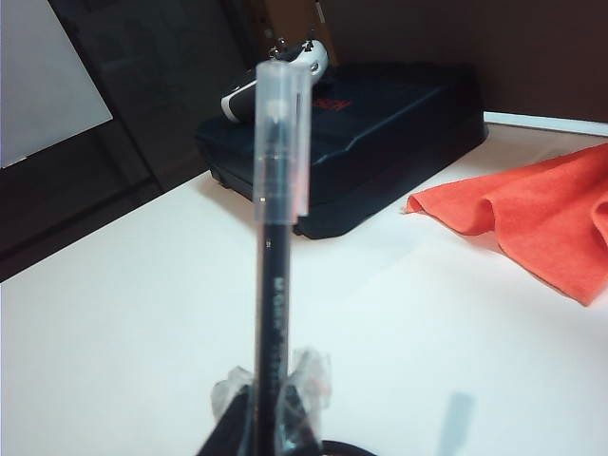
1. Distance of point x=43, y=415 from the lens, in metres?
0.382 m
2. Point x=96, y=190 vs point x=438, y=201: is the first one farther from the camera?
yes
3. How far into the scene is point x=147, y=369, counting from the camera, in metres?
0.388 m
